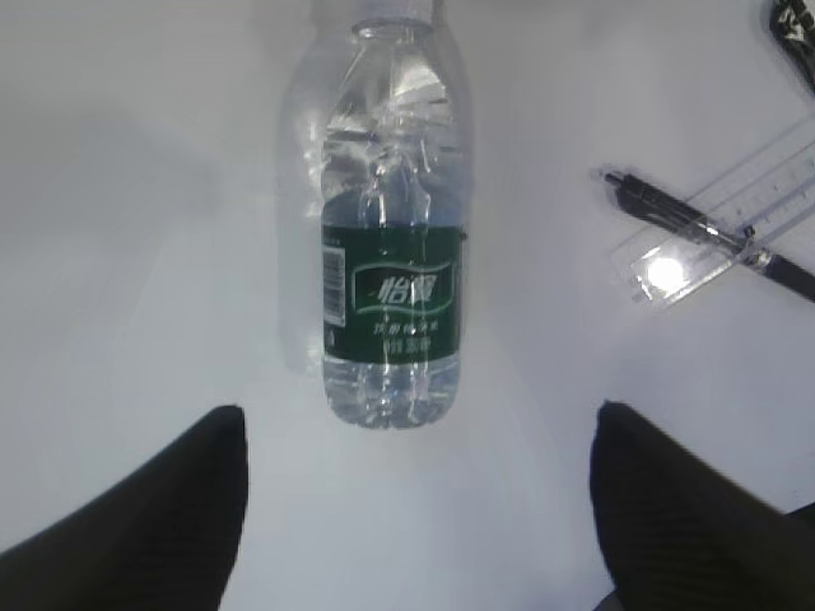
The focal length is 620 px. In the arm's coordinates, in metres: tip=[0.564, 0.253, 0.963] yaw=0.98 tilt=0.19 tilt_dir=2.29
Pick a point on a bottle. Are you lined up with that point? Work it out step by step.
Bottle: pixel (395, 147)
Going straight down, the gripper lands at: (400, 307)
Gap right in the picture: about -0.001 m
Gap up in the picture: about 0.062 m
Picture right, in the arm's axes = (cos(yaw), sin(yaw)) = (cos(0.98), sin(0.98)) = (0.557, 0.830)
Picture up, in the arm's axes = (-sin(yaw), cos(yaw)) = (-0.830, 0.557)
Move = gap right * picture right + gap up * picture up = -0.001 * (0.557, 0.830) + 0.062 * (-0.830, 0.557) = (-0.052, 0.034) m
Goal = tip + move = (0.564, 0.253) + (-0.052, 0.034) = (0.512, 0.287) m
Length of the move = sqrt((-0.052)^2 + 0.034^2) = 0.062 m
Lined up (within 0.02 m)? 0.062 >= 0.02, so no
